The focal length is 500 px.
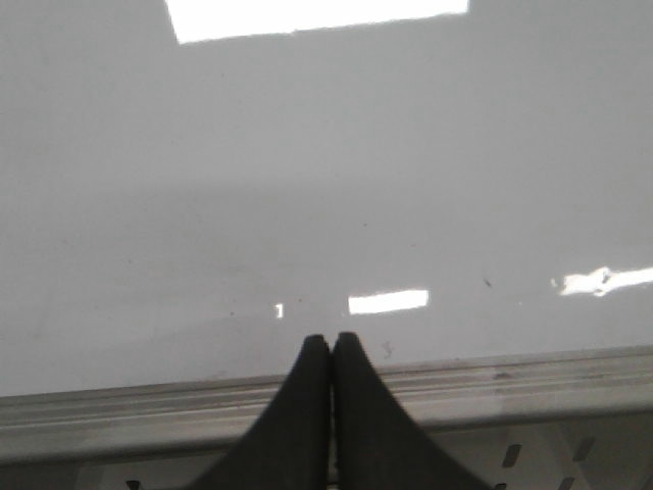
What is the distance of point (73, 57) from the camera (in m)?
0.17

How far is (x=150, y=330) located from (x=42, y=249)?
0.145ft

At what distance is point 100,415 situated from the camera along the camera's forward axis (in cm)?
15.9

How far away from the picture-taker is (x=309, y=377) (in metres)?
0.09

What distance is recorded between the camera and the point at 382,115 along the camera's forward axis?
6.83 inches

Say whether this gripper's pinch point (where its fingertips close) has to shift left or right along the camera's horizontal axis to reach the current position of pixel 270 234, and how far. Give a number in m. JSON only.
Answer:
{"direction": "left", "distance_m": 0.021}

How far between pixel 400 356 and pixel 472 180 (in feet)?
0.21

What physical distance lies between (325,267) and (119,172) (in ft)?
0.25

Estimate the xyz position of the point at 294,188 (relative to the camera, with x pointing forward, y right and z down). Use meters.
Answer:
(0.171, -0.012, -0.016)

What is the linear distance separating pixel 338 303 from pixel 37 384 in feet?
0.33

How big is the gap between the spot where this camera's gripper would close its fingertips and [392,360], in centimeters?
5.6

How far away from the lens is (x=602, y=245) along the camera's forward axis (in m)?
0.17

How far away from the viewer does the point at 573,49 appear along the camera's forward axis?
178 mm

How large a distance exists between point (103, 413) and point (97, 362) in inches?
0.64

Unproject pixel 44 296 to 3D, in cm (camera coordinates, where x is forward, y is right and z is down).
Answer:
(16.5, -9.4, 2.0)

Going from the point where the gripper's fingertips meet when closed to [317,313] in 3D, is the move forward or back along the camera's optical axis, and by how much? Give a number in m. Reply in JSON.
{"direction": "forward", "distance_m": 0.051}

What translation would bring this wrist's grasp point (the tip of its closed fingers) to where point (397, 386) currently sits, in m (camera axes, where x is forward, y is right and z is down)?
(0.049, 0.022, 0.019)

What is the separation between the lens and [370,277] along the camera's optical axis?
17.0 centimetres

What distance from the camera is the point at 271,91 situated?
17.2 cm

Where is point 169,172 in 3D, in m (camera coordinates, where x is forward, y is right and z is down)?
(0.169, -0.054, -0.021)

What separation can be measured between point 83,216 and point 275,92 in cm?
7.7

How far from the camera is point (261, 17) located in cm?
17.3
